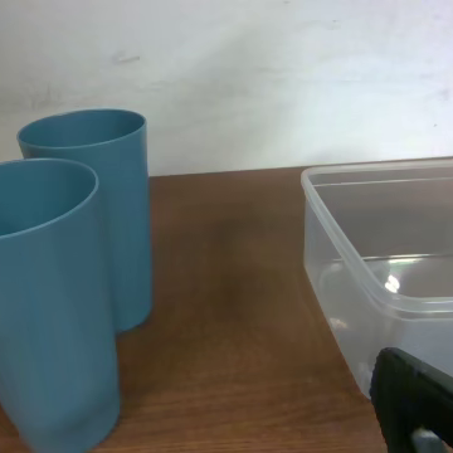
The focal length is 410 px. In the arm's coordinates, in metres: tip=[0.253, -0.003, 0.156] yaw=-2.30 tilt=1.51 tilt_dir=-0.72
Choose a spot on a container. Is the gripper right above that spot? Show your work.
Container: at (444, 238)
Going straight down, the gripper lands: below the picture
Error right in the picture ≈ 0.248 m
Error up in the picture ≈ 0.274 m
Picture right, in the arm's axes = (cos(yaw), sin(yaw)) = (cos(-2.30), sin(-2.30)) = (-0.666, -0.746)
Picture up, in the arm's axes = (-sin(yaw), cos(yaw)) = (0.746, -0.666)
Move = error right * picture right + error up * picture up = 0.248 * (-0.666, -0.746) + 0.274 * (0.746, -0.666) = (0.039, -0.367) m
Target = tip + move = (0.253, -0.003) + (0.039, -0.367) = (0.292, -0.370) m
Length of the move = sqrt(0.039^2 + (-0.367)^2) = 0.369 m
Lined up (within 0.02 m)? 0.369 >= 0.02, so no
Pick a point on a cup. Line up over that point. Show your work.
Cup: at (111, 152)
Going straight down, the gripper lands: below the picture
Error right in the picture ≈ -0.048 m
Error up in the picture ≈ 0.195 m
Picture right, in the arm's axes = (cos(yaw), sin(yaw)) = (cos(-2.30), sin(-2.30)) = (-0.666, -0.746)
Picture up, in the arm's axes = (-sin(yaw), cos(yaw)) = (0.746, -0.666)
Move = error right * picture right + error up * picture up = -0.048 * (-0.666, -0.746) + 0.195 * (0.746, -0.666) = (0.177, -0.094) m
Target = tip + move = (0.253, -0.003) + (0.177, -0.094) = (0.430, -0.097) m
Length of the move = sqrt(0.177^2 + (-0.094)^2) = 0.200 m
Lined up before the move (within 0.02 m)? 0.200 >= 0.02, so no
